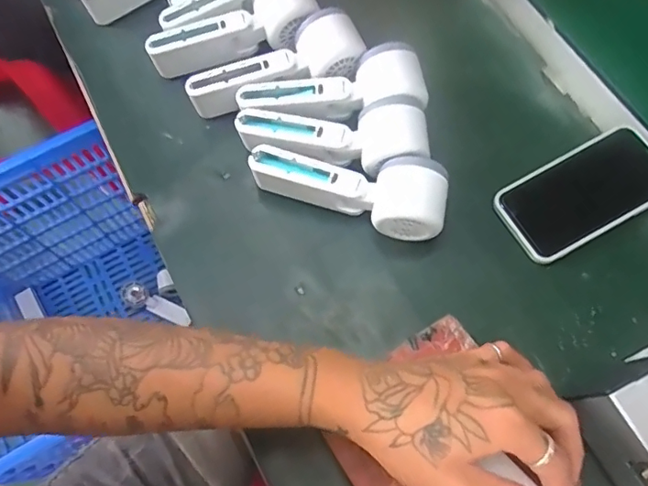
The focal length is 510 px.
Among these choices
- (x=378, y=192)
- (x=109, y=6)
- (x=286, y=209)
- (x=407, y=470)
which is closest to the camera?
(x=407, y=470)

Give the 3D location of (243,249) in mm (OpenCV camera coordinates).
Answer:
(-77, 6, 486)

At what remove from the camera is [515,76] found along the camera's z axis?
507 mm

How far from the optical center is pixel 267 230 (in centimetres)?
48.3

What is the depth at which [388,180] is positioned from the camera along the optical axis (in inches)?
16.66

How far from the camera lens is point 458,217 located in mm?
453

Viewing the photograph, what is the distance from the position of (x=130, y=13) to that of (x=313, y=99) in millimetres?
243

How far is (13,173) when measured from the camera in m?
0.87

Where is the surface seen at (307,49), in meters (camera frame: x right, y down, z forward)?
(-0.016, -0.178, 0.475)

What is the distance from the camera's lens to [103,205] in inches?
42.66

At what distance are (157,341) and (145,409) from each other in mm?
42

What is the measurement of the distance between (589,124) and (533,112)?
0.05 meters

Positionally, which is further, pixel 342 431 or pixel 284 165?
pixel 284 165

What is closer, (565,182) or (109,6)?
(565,182)

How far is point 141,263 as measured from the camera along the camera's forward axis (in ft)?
4.24

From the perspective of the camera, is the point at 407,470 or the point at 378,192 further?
the point at 378,192

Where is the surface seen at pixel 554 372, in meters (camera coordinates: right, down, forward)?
(0.184, 0.104, 0.414)

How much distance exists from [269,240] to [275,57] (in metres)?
0.17

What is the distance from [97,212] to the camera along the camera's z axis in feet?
3.59

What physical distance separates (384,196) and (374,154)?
0.136ft

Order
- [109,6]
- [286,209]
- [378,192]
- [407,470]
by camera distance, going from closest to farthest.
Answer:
[407,470]
[378,192]
[286,209]
[109,6]

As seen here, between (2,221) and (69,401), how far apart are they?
2.673 feet

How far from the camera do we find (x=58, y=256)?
3.758 ft
